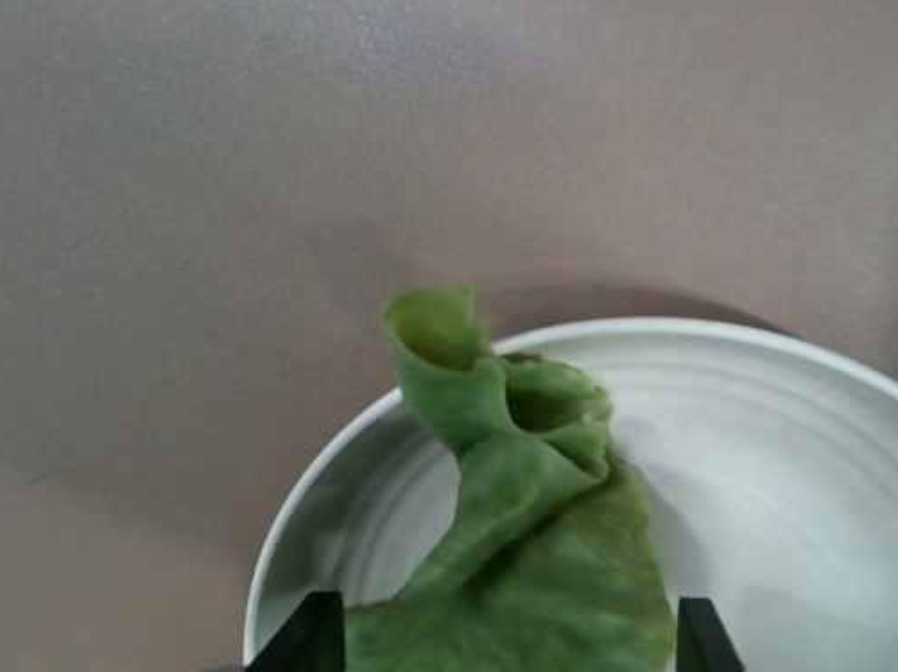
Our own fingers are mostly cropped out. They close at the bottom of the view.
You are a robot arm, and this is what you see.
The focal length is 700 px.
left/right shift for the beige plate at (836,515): right: 7.6 centimeters
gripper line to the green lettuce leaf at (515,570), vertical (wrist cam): up: 1.7 centimeters
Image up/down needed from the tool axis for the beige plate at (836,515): up
